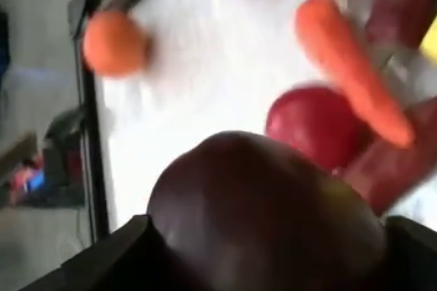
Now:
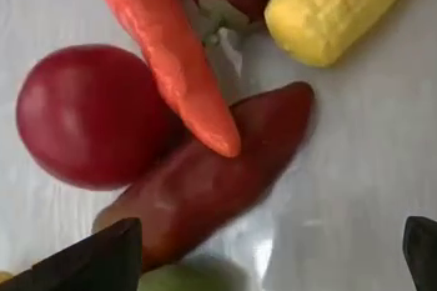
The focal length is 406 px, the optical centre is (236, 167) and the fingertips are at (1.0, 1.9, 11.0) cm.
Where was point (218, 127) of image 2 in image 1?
[396, 129]
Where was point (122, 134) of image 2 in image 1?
[332, 139]
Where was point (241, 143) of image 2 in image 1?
[413, 137]
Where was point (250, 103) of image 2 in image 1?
[417, 108]
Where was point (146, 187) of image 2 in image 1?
[350, 172]
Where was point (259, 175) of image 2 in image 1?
[428, 157]
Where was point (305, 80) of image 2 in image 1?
out of view
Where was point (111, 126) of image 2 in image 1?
[325, 135]
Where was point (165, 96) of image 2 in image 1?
[358, 112]
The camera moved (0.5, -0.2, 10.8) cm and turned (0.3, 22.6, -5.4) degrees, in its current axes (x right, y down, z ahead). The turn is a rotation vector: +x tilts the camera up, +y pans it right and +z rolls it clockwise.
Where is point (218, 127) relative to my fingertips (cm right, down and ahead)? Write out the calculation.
In image 1: (396, 129)
Lens distortion: small, but the shift is too small to rely on once the turn is undone
Estimated depth ≈ 16.2 cm
Right of the camera = (x − centre x) × depth / focal length = (218 − 236) × 16.2 / 406 = -0.7 cm
Down from the camera = (y − centre y) × depth / focal length = (127 − 167) × 16.2 / 406 = -1.6 cm
Offset = (right, down, depth) − fingertips = (-0.7, -1.6, 16.2) − (1.0, 1.9, 11.0) = (-1.7, -3.5, 5.2) cm
Between the fingers? no
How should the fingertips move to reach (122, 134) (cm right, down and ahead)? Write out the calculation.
In image 1: (332, 139)
Lens distortion: small
Without the rotation = (332, 139) rotated by (-0.3, -22.6, 5.4) degrees = (172, 143)
Shift in x = 172 − 122 = 50 px
Pixels from centre = 172 − 236 = -64 px
Depth = (focal length × move right − pixels from centre × move ahead) / shift = (406 × 0.5 − (-64) × 10.8) / 50 = (203 − (-691.2)) / 50 = 894.2 / 50 = 17.9 cm
Right of the camera = (x − centre x) × depth / focal length = (122 − 236) × 17.9 / 406 = -5.0 cm
Down from the camera = (y − centre y) × depth / focal length = (134 − 167) × 17.9 / 406 = -1.5 cm
Offset = (right, down, depth) − fingertips = (-5.0, -1.5, 17.9) − (1.0, 1.9, 11.0) = (-6.0, -3.4, 6.9) cm
Between the fingers? no
